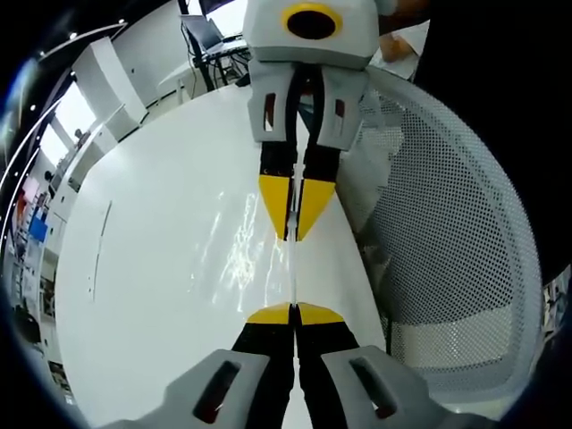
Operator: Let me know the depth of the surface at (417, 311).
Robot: The camera is 6.6in from the surface at (417, 311).
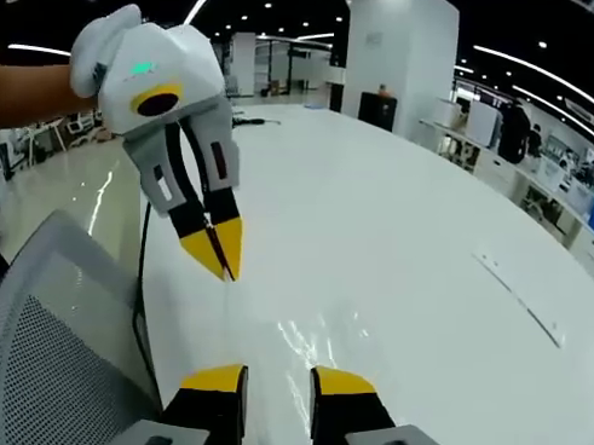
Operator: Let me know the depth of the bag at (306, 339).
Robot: The camera is 10.6in from the bag at (306, 339).
